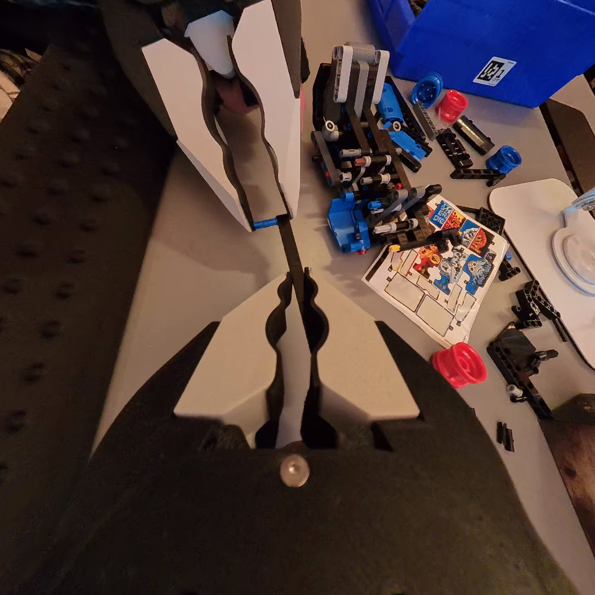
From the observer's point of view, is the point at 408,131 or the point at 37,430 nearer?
the point at 37,430

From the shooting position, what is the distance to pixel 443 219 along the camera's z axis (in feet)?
0.846

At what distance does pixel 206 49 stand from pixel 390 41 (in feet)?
0.984

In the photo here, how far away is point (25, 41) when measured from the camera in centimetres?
26.7

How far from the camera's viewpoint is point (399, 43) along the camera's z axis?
0.951 ft

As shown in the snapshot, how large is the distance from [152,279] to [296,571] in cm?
17.4

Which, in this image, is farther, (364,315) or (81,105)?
(81,105)

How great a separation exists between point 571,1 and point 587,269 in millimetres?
403

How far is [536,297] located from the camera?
0.248 m

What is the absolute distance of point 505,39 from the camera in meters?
0.295

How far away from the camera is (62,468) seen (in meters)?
0.119

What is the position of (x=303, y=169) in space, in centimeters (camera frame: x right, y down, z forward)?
(0.6, -12.1, 23.8)

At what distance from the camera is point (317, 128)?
232mm

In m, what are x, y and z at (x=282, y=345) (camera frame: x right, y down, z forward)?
(-0.011, 0.035, 0.179)

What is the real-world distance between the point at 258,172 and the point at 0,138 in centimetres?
16.6

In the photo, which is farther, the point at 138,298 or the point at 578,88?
the point at 578,88

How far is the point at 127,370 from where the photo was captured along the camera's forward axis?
15.1 cm

